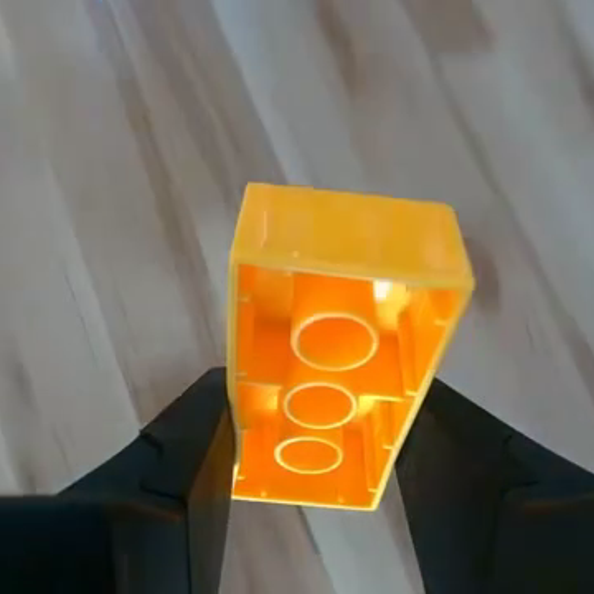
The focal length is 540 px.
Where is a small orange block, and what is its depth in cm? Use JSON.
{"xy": [350, 279], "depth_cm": 7.6}
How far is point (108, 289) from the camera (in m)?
0.194
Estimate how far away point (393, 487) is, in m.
0.195
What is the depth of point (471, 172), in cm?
23.3
